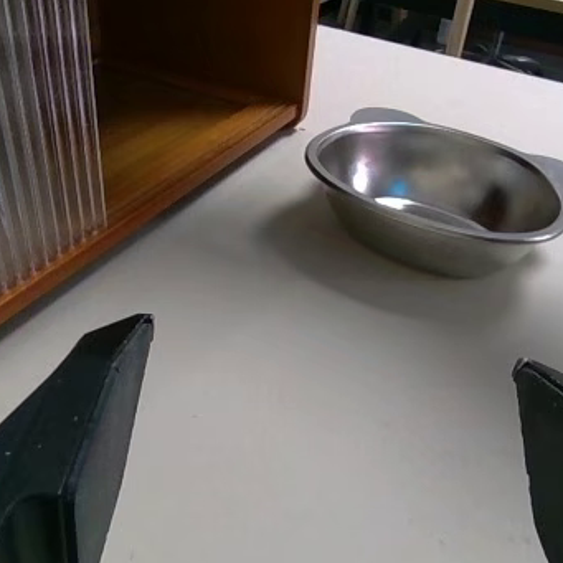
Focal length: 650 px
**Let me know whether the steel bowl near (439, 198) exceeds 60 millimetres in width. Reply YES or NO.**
YES.

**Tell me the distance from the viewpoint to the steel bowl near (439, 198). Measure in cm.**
41.1

